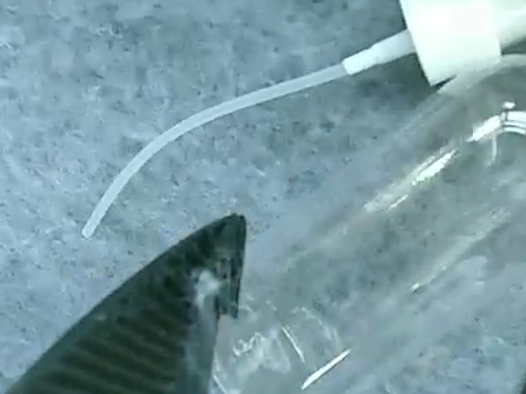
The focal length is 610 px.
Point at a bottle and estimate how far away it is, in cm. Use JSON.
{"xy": [389, 259], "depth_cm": 15.4}
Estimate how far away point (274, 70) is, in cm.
15.7
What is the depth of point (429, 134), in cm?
14.9
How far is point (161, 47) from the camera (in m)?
0.16
